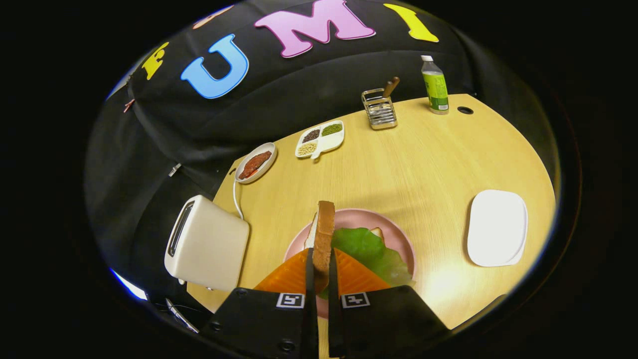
From the camera's point of view, is the white toaster @ (207, 244) or the pink plate @ (399, 239) farther away?
My answer is the white toaster.
From the camera's point of view, is the wooden table @ (423, 164) or point (346, 280) farther away?
My answer is the wooden table @ (423, 164).
From the camera's point of view, is point (217, 174) or the green bottle @ (435, 86) farther away?
My answer is point (217, 174).
From the camera's point of view, is point (216, 201) or the wooden handle @ (391, 87) farther away?
My answer is point (216, 201).
From the camera's point of view, is point (453, 197) or point (270, 234) farther away?
My answer is point (270, 234).
From the camera's point of view, is point (265, 148) or point (426, 231) farther away?
My answer is point (265, 148).
what's the real distance the white toaster @ (207, 244) to point (426, 231)
Report lengths in cm.
It comes to 38.5 centimetres.
